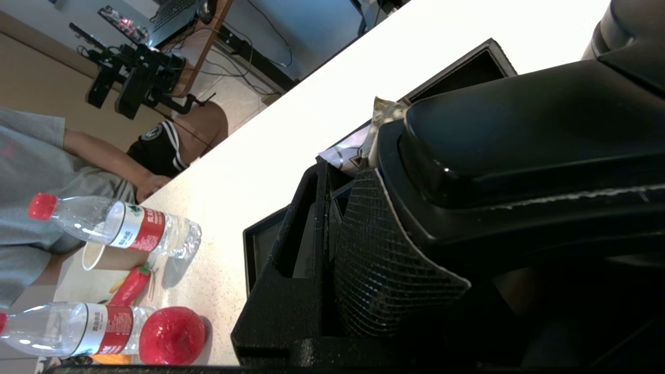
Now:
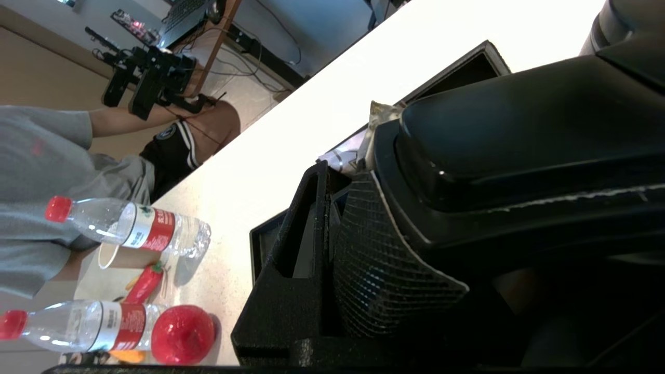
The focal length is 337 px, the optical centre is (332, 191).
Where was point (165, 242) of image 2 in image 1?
[154, 243]
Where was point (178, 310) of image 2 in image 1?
[168, 312]
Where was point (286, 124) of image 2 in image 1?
[281, 123]
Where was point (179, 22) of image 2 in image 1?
[168, 21]
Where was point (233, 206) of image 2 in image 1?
[225, 206]
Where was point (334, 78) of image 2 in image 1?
[330, 78]
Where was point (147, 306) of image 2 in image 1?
[134, 309]
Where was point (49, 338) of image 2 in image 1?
[29, 342]
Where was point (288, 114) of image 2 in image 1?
[281, 114]
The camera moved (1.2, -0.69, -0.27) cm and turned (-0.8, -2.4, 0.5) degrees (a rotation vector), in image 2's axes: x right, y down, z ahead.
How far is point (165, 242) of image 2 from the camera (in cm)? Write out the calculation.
In image 1: (154, 243)
Lens distortion: small
Corrected for the turn = (154, 243) rotated by (0.8, 2.4, -0.5) degrees = (172, 239)
Shift in x = 172 - 165 = 7 px, too small to triangulate
Estimated depth: about 50.4 cm
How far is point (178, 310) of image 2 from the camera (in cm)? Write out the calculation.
In image 1: (168, 312)
Lens distortion: small
Corrected for the turn = (168, 312) rotated by (0.8, 2.4, -0.5) degrees = (187, 306)
Shift in x = 187 - 178 = 9 px, too small to triangulate
Estimated depth: about 44.4 cm
